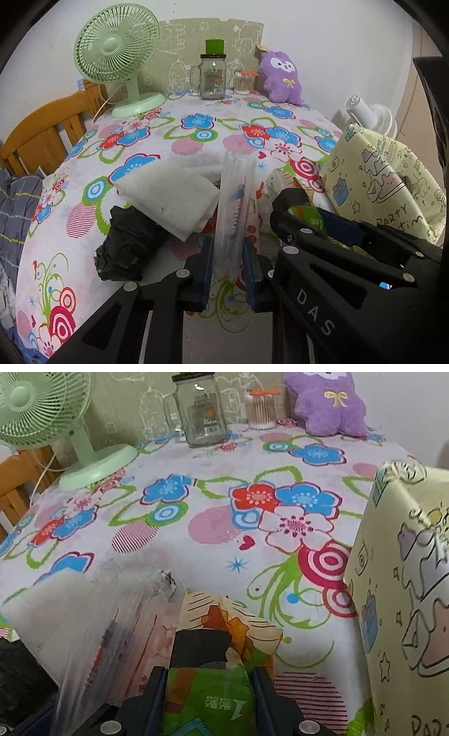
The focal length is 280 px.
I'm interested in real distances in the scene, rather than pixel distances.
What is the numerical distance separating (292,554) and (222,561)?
0.057 m

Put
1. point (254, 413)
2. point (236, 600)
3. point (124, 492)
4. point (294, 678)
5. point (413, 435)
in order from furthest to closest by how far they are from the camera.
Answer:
point (413, 435) > point (254, 413) > point (124, 492) > point (236, 600) > point (294, 678)

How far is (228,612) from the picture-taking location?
12.2 cm

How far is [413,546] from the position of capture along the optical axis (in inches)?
3.28

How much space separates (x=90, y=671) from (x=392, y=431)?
2.488 ft

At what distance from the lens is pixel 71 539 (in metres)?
0.313

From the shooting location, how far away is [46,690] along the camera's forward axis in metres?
0.144

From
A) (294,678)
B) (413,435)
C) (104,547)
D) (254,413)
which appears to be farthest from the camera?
(413,435)

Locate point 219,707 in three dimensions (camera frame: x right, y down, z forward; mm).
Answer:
(-1, 56, 92)

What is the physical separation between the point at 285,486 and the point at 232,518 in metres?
0.083

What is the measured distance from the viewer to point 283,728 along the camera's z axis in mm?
71

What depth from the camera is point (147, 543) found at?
0.874 ft

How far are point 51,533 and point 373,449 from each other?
1.646 ft

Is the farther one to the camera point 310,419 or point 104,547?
point 310,419

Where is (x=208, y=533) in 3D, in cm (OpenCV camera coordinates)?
(-1.4, -2.0, 26.1)

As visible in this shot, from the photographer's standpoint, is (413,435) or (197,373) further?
(413,435)

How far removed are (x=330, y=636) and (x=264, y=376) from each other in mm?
551

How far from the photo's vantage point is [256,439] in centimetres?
45.5

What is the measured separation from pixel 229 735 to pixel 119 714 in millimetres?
42

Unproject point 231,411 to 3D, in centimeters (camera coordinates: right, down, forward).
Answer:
(1.9, -31.5, 55.2)

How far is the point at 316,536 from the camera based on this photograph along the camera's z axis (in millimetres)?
234

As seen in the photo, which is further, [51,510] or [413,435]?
[413,435]

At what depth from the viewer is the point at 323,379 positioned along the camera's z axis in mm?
403
